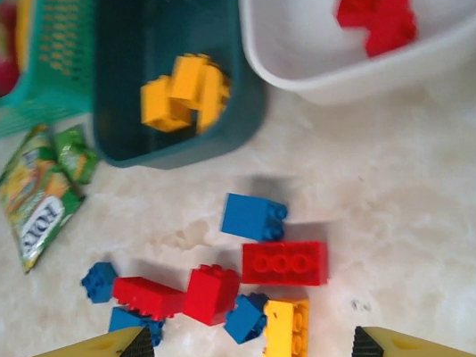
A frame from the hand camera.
Vertical direction of the red plastic brick near 272,263 from the yellow brick near 285,350 in the frame: up
The yellow brick near 285,350 is offset from the red lego near 214,286, in the camera's directions, by 0.05m to the right, 0.04m down and 0.04m back.
